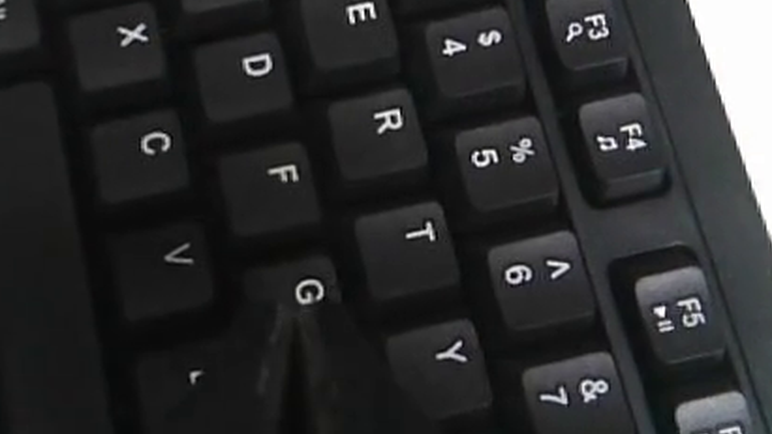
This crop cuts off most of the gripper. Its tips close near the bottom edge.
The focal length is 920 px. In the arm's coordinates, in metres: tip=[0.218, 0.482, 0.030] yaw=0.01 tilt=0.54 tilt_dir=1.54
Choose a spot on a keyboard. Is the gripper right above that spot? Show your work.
Keyboard: pixel (215, 29)
Where the gripper would land: (288, 408)
Error right in the image: about -0.012 m
Error up in the image: about 0.060 m
Image right, in the arm's axes = (cos(yaw), sin(yaw)) = (cos(0.01), sin(0.01)) = (1.000, 0.010)
Image up, in the arm's axes = (-sin(yaw), cos(yaw)) = (-0.010, 1.000)
Move = error right * image right + error up * image up = -0.012 * (1.000, 0.010) + 0.060 * (-0.010, 1.000) = (-0.013, 0.060) m
Target = tip + move = (0.218, 0.482) + (-0.013, 0.060) = (0.205, 0.542) m
Distance to move = sqrt((-0.013)^2 + 0.060^2) = 0.061 m
Lined up (within 0.02 m)? 0.061 >= 0.02, so no
